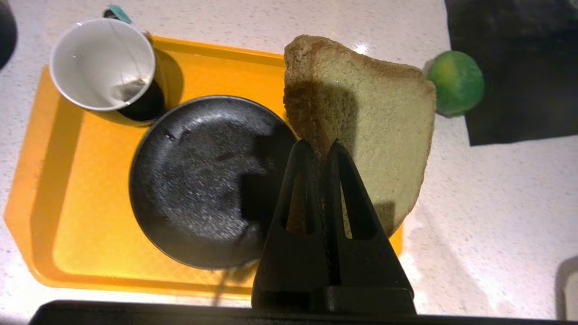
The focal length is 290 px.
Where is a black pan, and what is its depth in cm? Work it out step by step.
Location: (211, 156)
Edge pixels: (180, 261), (230, 96)
Size in pixels = √((230 − 180)² + (261 − 96)²) = 172 px
Physical size ≈ 18.6 cm
Depth = focal length × physical size ÷ size in pixels = 290 × 18.6 ÷ 172 = 31.4 cm
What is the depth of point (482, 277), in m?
0.36
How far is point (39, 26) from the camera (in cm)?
34.5
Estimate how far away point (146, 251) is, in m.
0.33
